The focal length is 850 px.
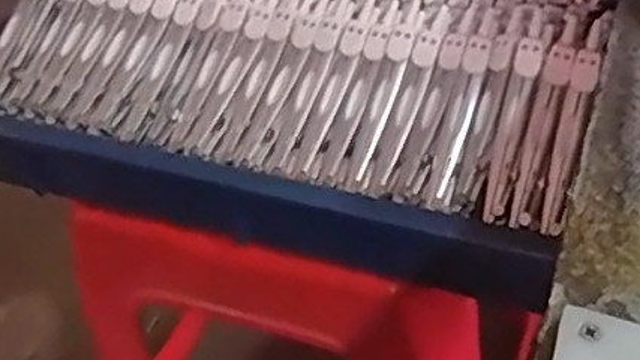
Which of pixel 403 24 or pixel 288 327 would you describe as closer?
pixel 403 24

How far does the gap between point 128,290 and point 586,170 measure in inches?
14.85

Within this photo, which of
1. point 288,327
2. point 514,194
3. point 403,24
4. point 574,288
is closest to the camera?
point 574,288

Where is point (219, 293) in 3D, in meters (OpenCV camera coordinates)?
(-0.065, 0.074, 0.574)

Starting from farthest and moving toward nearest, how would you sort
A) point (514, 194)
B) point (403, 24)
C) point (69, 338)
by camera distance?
point (69, 338)
point (403, 24)
point (514, 194)

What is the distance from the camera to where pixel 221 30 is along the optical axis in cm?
53.4

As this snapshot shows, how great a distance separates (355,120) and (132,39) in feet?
0.514

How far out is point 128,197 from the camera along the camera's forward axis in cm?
54.8

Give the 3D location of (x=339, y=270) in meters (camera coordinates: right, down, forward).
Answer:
(0.012, 0.054, 0.517)

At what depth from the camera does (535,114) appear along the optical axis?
0.458 metres

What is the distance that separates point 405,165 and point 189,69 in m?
0.155

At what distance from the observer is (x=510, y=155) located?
1.491 ft

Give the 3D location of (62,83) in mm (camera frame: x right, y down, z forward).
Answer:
(-161, -61, 548)

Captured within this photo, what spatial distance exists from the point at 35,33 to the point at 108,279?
0.569 feet

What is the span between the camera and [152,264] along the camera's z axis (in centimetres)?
58.3

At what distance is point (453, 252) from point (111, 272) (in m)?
0.266

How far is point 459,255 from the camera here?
1.457 ft

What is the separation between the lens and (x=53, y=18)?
57.3 centimetres

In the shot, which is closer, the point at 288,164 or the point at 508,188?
the point at 508,188

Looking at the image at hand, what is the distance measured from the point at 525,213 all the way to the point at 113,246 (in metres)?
0.286

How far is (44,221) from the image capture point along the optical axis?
39.18 inches

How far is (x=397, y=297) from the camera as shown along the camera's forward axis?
51.3 centimetres

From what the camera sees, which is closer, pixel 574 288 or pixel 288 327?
pixel 574 288
